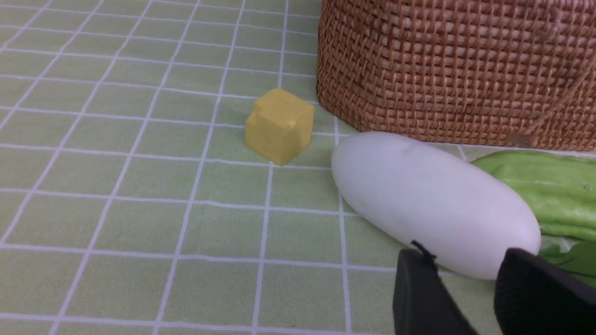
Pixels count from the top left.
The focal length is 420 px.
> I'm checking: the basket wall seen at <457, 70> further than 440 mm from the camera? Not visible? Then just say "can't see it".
No.
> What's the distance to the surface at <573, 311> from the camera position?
88 mm.
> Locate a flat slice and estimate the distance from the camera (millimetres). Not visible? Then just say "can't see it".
can't see it
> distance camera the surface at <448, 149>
315 mm.
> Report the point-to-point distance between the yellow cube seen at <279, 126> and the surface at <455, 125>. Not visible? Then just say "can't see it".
132 mm.
